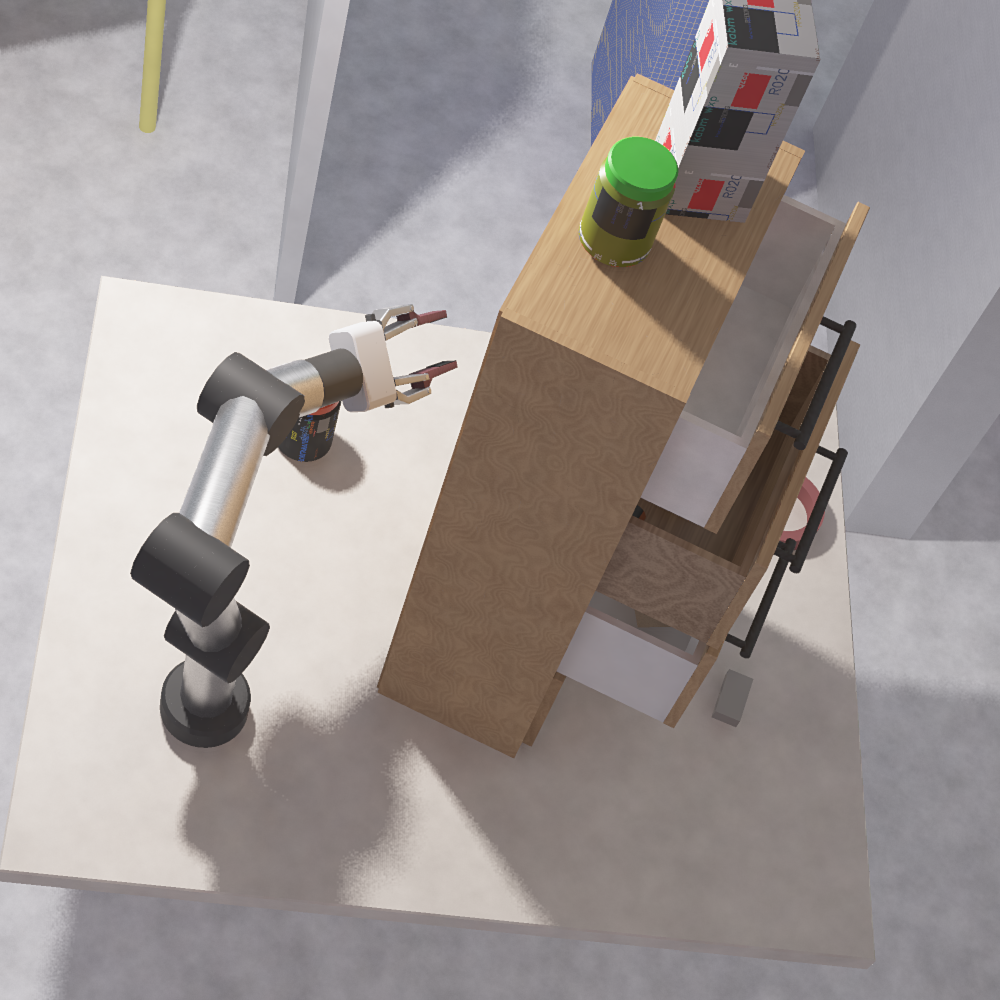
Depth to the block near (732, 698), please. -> 7.4 feet
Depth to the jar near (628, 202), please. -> 5.3 feet
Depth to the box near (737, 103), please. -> 5.3 feet
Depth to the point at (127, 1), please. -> 11.7 feet
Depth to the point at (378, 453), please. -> 7.7 feet
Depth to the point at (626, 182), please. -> 5.2 feet
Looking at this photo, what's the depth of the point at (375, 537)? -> 7.5 feet
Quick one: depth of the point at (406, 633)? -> 6.8 feet
